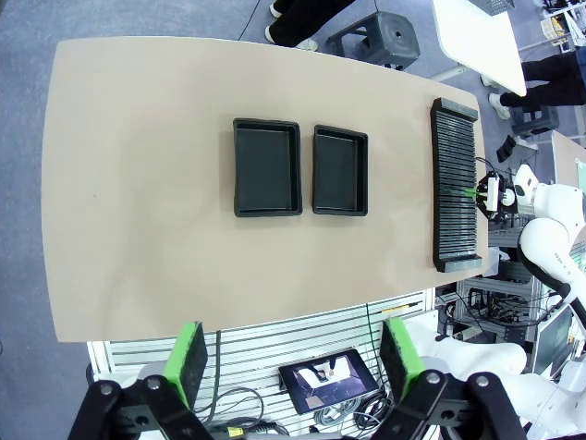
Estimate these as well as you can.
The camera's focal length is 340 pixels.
distance camera the spot at pixel (193,250)
[cm] -> Roughly 61 cm.
Could you check which is nearer to the camera, the spot at pixel (425,18) or the spot at pixel (545,350)? -> The spot at pixel (545,350).
Taking depth into account, what's the distance between the spot at pixel (370,201) and the spot at pixel (193,250)? [cm] -> Roughly 42 cm.
What's the camera's distance to the spot at pixel (370,201)? [cm] -> Roughly 77 cm.
How far into the scene is the spot at pixel (457,297), counting from the camera? [cm] -> Roughly 199 cm.
Any idea how far the spot at pixel (425,18) is from the spot at pixel (545,350)? [cm] -> Roughly 243 cm.
Check whether the spot at pixel (279,40) lies at a greater depth than the spot at pixel (286,172). (yes/no) -> Yes.
